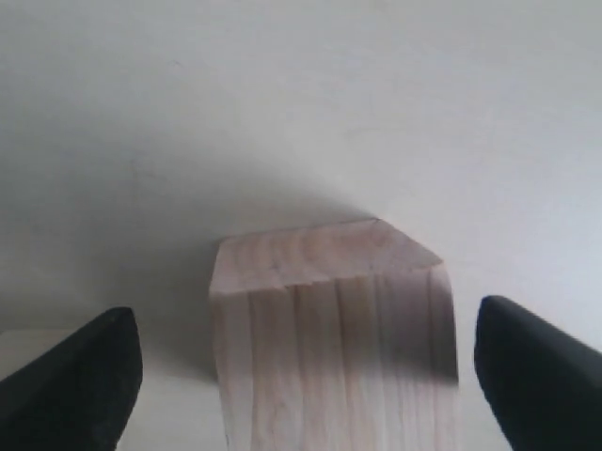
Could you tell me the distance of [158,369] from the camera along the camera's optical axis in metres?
0.173

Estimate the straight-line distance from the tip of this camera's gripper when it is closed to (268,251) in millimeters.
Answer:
32

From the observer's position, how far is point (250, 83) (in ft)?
0.522

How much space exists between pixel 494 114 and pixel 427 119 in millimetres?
25

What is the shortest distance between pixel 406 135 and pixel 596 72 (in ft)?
0.246

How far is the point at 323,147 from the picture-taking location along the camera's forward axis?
166 mm

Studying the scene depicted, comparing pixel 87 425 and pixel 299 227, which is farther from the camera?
pixel 299 227

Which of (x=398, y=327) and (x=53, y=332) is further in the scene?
(x=53, y=332)

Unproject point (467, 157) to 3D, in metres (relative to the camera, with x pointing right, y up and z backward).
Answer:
(0.062, 0.019, -0.173)

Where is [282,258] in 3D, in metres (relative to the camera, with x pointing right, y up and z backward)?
(-0.005, -0.015, -0.132)

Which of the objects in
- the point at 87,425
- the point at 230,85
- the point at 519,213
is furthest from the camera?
the point at 519,213

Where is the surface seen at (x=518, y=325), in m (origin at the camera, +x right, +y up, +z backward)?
(0.046, -0.025, -0.099)

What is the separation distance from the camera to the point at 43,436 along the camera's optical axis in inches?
3.11

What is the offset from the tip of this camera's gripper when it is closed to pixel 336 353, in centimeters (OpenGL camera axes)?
(0.7, -0.1, 1.0)

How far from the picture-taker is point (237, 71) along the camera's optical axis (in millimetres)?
158

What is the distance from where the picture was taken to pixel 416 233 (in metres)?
0.176

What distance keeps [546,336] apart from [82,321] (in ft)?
0.482

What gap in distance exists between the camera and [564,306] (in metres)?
0.188

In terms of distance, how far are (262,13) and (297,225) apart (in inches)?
2.91

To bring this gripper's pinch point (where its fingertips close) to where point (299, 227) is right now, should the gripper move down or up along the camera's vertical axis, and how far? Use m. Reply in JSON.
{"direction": "up", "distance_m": 0.026}

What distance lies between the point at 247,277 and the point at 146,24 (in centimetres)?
9.3

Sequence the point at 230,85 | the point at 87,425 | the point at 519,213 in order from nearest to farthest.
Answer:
1. the point at 87,425
2. the point at 230,85
3. the point at 519,213

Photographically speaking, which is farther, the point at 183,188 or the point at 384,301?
the point at 183,188

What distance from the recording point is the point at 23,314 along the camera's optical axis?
16.4cm

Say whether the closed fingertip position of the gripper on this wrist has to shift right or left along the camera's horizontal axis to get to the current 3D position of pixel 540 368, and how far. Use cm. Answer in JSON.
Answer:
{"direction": "right", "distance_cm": 4.5}

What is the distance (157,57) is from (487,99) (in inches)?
4.60

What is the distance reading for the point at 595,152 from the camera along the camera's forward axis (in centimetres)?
17.8
